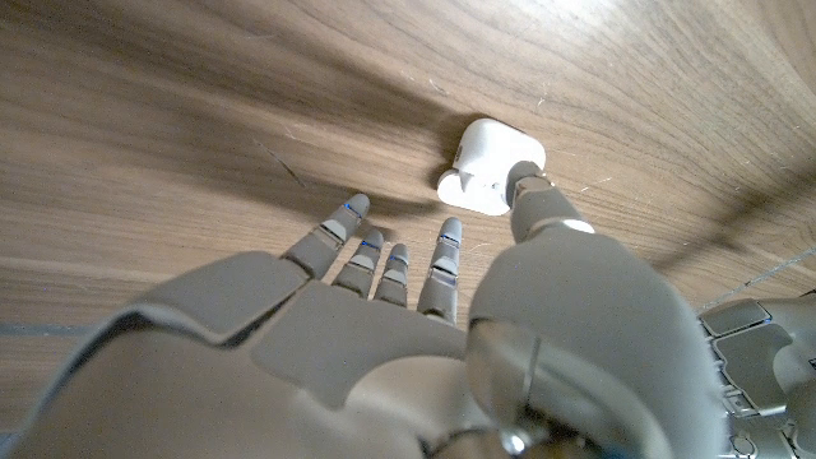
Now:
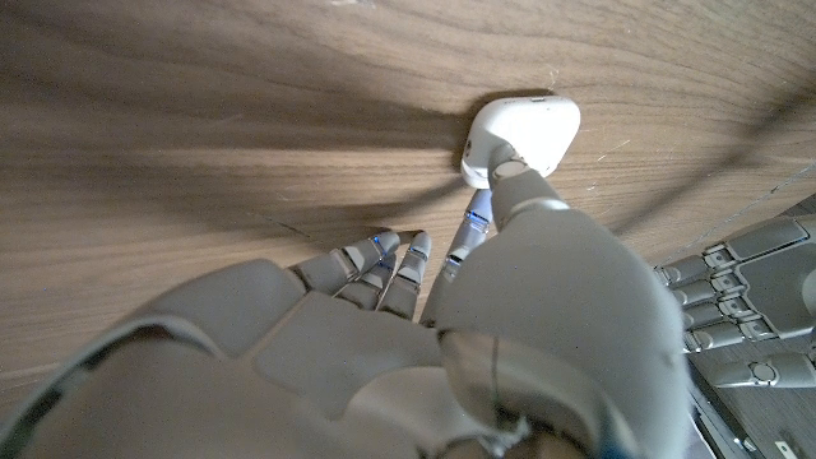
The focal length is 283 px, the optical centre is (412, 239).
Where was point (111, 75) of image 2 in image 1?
out of view
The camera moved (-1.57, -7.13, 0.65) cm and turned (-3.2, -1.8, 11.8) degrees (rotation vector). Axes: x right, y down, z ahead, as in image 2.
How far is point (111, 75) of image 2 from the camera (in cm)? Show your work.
Same point in image 1: out of view, so can't triangulate
Depth ~ 6.9 cm
